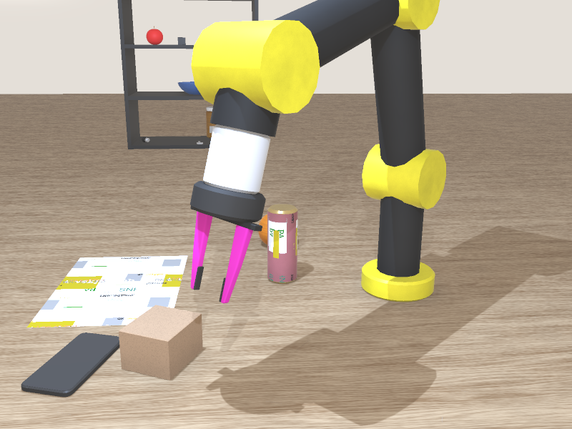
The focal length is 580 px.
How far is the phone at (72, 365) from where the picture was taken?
Approximately 0.740 metres.

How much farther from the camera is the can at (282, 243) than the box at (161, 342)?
Approximately 0.284 metres.

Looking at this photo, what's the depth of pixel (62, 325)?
Approximately 0.863 metres.

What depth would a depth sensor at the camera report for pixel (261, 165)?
Approximately 0.626 metres.

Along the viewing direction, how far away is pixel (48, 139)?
Approximately 2.568 metres.

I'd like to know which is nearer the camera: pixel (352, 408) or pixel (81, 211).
Pixel (352, 408).

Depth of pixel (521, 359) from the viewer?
Approximately 0.779 metres.

